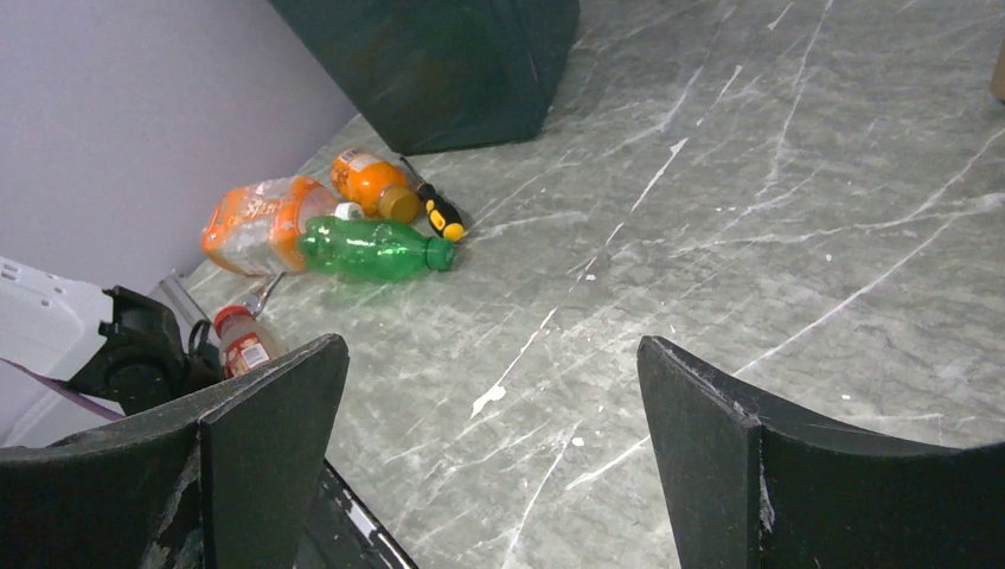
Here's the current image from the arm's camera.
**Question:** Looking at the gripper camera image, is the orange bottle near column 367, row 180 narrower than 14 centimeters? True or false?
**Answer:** true

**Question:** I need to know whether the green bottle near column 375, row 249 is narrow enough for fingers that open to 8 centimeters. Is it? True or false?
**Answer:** true

